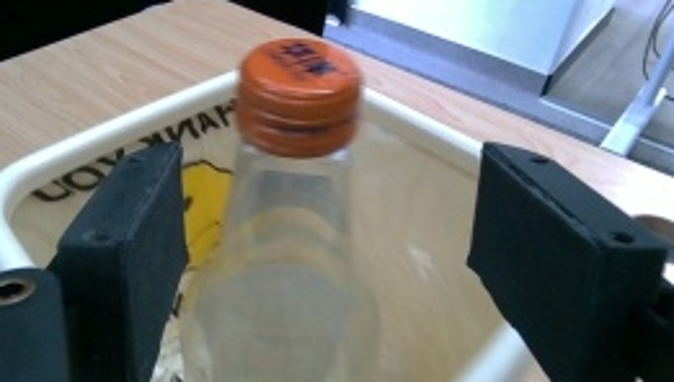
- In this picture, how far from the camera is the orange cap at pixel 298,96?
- 9.6cm
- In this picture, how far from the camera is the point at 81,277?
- 6.9cm
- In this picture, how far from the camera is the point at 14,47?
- 126.2cm
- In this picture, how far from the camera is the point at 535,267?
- 8.8cm
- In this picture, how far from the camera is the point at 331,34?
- 206.9cm
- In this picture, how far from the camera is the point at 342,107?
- 9.9cm
